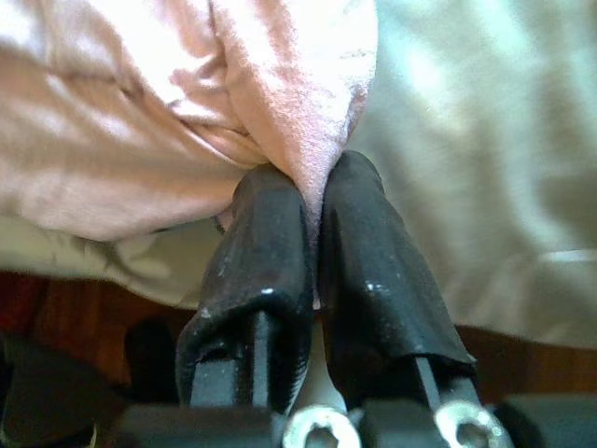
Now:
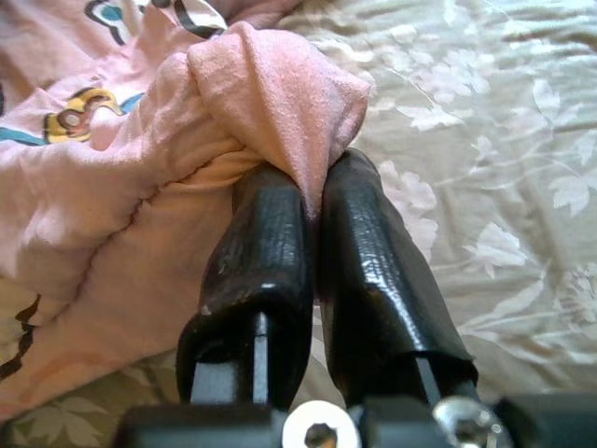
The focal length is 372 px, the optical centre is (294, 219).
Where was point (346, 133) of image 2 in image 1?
on the gripper
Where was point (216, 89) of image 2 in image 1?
moved
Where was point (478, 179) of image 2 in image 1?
out of view
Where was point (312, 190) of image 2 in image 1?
moved
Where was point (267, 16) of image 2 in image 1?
out of view
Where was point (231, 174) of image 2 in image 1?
moved
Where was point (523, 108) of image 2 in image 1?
out of view
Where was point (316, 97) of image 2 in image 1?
moved
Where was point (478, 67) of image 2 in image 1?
out of view
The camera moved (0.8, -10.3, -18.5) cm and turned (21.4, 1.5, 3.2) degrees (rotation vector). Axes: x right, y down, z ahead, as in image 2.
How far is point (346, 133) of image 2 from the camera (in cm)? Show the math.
Same point in image 1: it moves with the camera, so can't triangulate
Depth by eye ≈ 8.5 cm
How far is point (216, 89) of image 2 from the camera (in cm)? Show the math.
Same point in image 1: it moved, so can't triangulate
Depth by eye ≈ 8.1 cm
